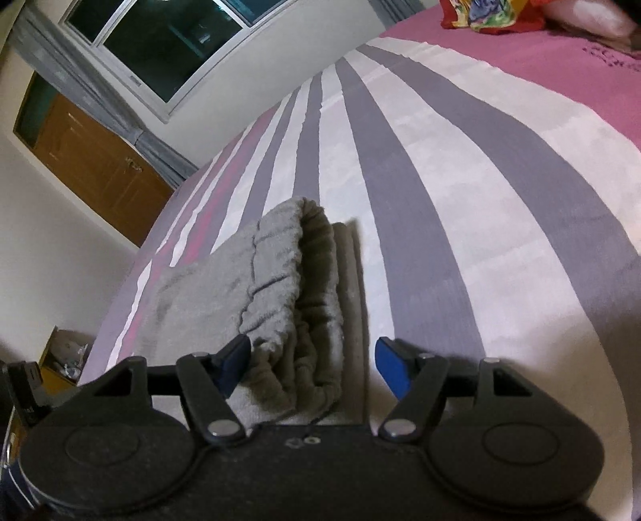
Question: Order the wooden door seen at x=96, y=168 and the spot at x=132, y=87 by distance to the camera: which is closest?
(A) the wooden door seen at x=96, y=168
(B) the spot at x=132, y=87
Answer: (B)

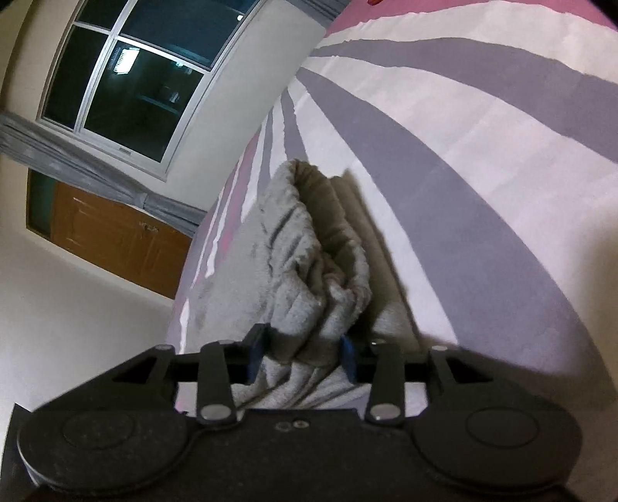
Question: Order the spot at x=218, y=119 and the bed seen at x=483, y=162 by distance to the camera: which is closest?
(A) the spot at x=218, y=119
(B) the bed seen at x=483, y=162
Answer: (B)

